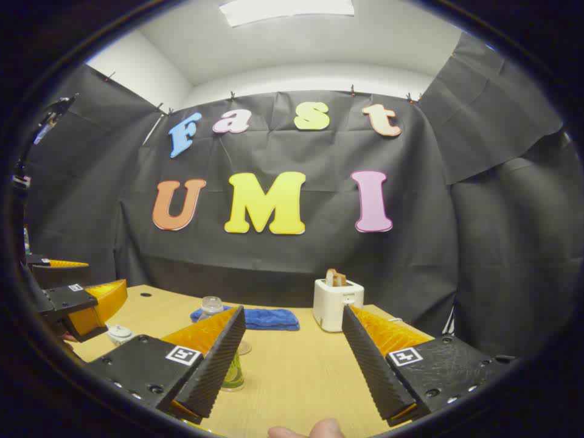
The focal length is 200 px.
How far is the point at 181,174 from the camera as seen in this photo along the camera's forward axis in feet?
3.262

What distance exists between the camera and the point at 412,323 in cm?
59.2

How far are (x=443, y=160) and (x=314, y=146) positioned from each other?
710 millimetres

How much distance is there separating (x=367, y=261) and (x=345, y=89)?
147.7 centimetres

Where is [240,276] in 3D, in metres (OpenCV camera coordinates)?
(-0.218, 0.274, 0.776)

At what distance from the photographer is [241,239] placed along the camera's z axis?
821mm

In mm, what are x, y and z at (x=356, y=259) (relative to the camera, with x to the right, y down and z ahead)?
(257, 184, 742)

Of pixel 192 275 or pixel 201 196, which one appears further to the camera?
pixel 201 196

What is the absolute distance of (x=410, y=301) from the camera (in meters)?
0.632

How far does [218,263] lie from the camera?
0.795 metres

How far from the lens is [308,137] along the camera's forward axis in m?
0.982

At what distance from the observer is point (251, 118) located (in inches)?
42.93

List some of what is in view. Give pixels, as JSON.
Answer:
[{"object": "green tint", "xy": [234, 371]}, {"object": "teapot", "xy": [119, 333]}]

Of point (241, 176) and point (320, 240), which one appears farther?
point (241, 176)

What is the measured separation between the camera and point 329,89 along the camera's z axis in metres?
1.238

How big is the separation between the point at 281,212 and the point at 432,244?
2.203 ft

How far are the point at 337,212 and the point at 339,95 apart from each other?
107.8cm

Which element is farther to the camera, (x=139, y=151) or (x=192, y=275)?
(x=139, y=151)
